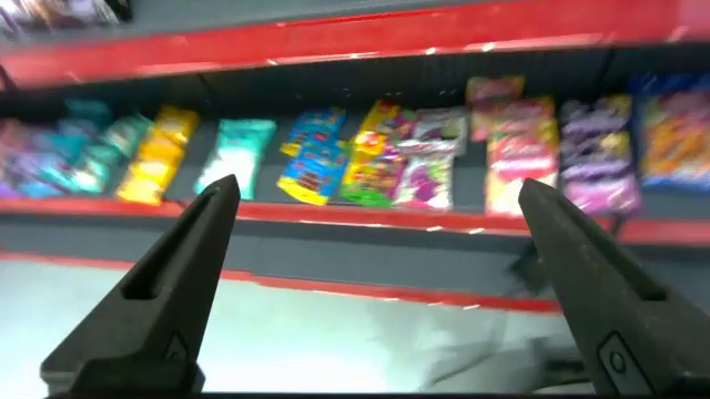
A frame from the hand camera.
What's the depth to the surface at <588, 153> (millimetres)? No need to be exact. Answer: 645
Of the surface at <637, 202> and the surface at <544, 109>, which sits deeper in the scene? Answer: surface at <544, 109>
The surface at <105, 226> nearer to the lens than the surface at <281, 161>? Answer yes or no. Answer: No.
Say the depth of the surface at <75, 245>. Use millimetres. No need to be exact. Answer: 1333
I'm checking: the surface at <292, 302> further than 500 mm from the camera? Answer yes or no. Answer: Yes.
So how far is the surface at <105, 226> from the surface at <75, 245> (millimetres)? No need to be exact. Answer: 135
